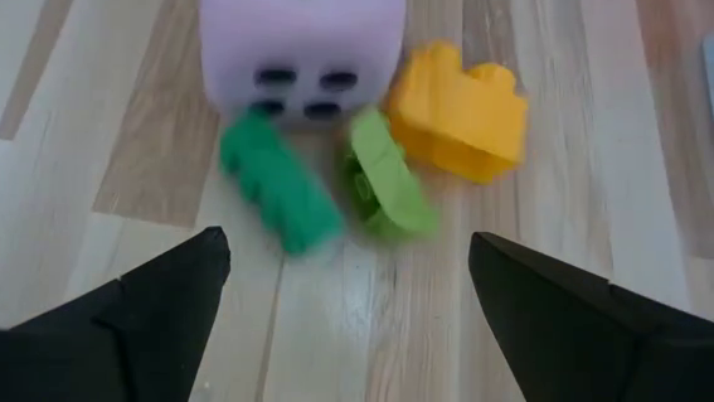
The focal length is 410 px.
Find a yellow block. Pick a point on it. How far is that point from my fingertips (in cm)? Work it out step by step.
Where the fingertips would meet: at (351, 248), depth ≈ 10.9 cm
Yellow block: at (455, 110), depth ≈ 19.7 cm
Forward = object depth - fingertip depth = 19.7 - 10.9 = 8.8 cm
Right of the fingertips ≈ 5.9 cm
Down from the fingertips ≈ -5.1 cm
Straight-line distance = sqrt(forward^2 + right^2 + down^2) = sqrt(8.8^2 + 5.9^2 + (-5.1)^2) = 11.8 cm
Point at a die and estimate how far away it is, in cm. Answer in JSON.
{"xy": [304, 9], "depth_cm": 14.2}
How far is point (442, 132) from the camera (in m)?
0.192
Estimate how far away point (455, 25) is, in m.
0.255
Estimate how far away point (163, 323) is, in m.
0.072
